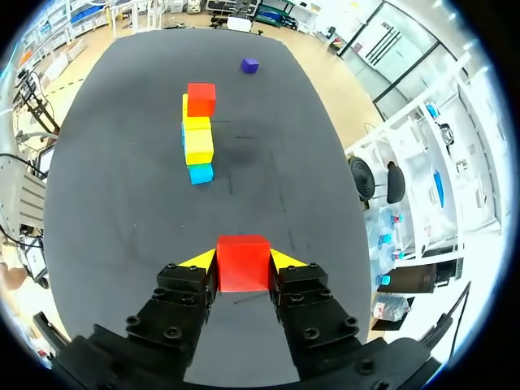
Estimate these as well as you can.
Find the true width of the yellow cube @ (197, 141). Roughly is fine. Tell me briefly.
About 0.03 metres.
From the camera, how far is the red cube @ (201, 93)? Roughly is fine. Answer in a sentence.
I'd estimate 0.16 metres.
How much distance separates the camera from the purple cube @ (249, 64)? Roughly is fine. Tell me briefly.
0.34 metres, roughly.
